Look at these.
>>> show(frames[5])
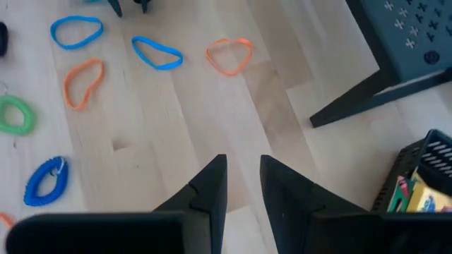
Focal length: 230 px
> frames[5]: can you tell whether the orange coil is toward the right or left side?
Left
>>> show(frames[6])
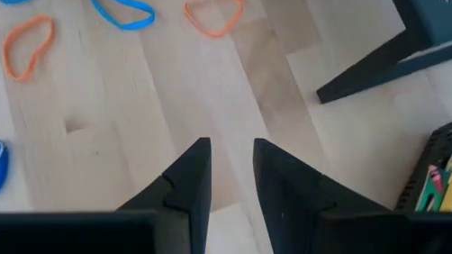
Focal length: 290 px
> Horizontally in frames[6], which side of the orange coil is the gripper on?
Right
